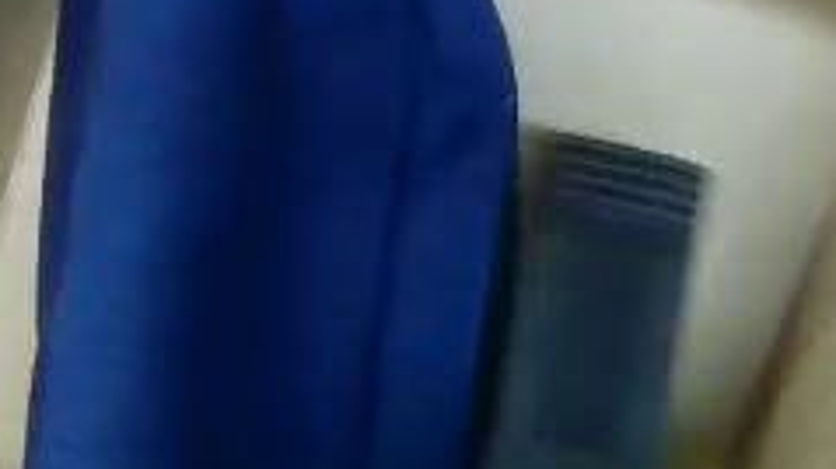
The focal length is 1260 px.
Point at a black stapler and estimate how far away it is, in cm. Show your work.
Pixel: (571, 463)
Edge pixels: (486, 437), (659, 466)
Span in the image = √((659 − 486)² + (466 − 437)²) = 175 px
Physical span ≈ 3.5 cm
Depth = focal length × physical span / span in the image = 1260 × 3.5 / 175 = 25.2 cm
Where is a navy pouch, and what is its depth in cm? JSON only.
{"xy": [264, 341], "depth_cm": 22.3}
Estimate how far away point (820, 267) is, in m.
0.276
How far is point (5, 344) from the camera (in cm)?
28.2
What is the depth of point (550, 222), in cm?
24.6
